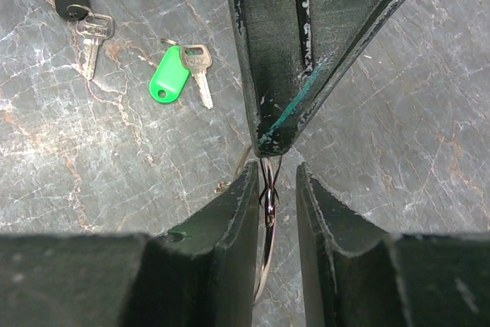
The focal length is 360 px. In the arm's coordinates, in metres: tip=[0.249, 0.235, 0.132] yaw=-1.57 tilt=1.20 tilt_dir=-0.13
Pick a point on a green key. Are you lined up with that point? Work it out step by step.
Green key: at (172, 75)
Where the gripper would land if it went straight down: (227, 197)
Gap right in the picture ≈ -0.047 m
Gap up in the picture ≈ 0.088 m
Picture right, in the arm's axes = (cos(yaw), sin(yaw)) = (cos(-1.57), sin(-1.57)) = (0.001, -1.000)
Picture up, in the arm's axes = (-sin(yaw), cos(yaw)) = (1.000, 0.001)
Move = gap right × picture right + gap up × picture up = -0.047 × (0.001, -1.000) + 0.088 × (1.000, 0.001) = (0.088, 0.047) m
Goal = tip + move = (0.249, 0.235) + (0.088, 0.047) = (0.337, 0.282) m
Distance to move = √(0.088² + 0.047²) = 0.100 m
Lined up (within 0.02 m)? 0.100 ≥ 0.02, so no
